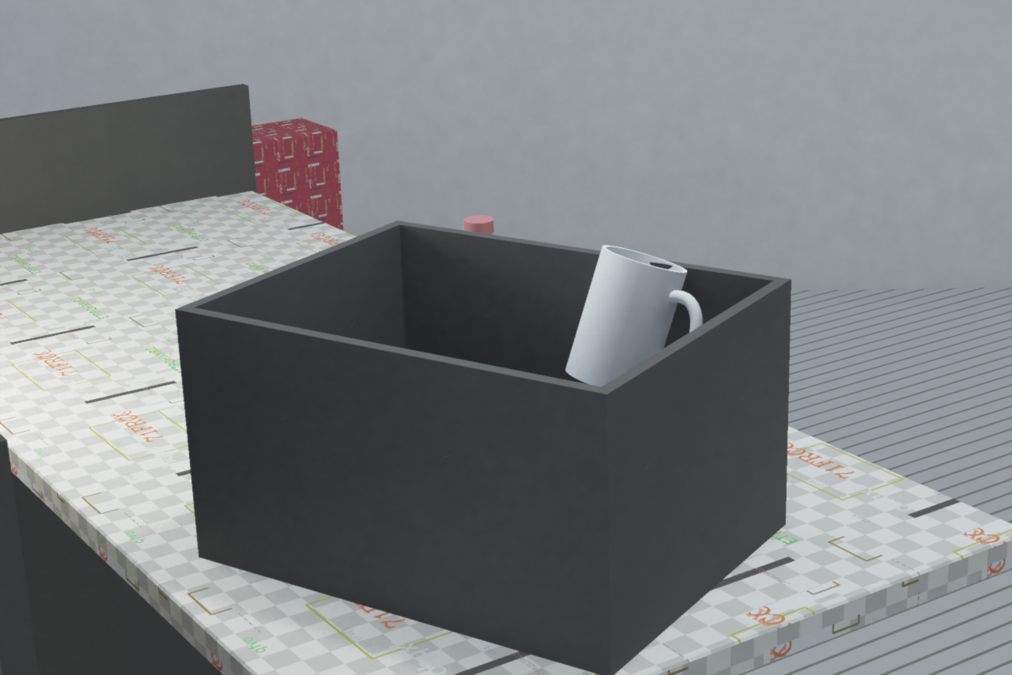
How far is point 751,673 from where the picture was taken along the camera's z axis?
302.3cm

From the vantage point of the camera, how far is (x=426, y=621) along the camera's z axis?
1.378 m

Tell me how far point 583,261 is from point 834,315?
3.352 m

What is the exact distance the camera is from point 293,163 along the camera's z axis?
3.904 m

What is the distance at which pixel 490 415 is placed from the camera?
1283 millimetres

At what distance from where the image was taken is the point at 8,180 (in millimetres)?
2490

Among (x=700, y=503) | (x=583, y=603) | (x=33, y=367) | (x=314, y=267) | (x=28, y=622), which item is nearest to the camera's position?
(x=28, y=622)

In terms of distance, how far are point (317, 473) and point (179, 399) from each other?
504 mm

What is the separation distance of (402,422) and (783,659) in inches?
74.21

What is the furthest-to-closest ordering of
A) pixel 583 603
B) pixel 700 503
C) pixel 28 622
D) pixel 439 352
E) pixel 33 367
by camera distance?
pixel 33 367 > pixel 439 352 > pixel 700 503 > pixel 583 603 > pixel 28 622

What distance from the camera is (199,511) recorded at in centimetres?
148.5

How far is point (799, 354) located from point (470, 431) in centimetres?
331.4

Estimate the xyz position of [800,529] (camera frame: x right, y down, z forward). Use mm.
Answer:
(251, 163, 1519)

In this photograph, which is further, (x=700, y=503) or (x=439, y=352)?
(x=439, y=352)

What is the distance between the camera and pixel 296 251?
2.373m

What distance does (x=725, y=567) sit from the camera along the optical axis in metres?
1.435

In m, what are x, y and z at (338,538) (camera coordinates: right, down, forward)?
(-0.132, 0.158, 1.404)

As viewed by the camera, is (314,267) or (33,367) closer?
(314,267)

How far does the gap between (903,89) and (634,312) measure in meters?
3.566

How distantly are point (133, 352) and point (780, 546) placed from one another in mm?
846

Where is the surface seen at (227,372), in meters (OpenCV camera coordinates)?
(-0.222, 0.028, 1.419)

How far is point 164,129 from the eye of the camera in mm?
2599
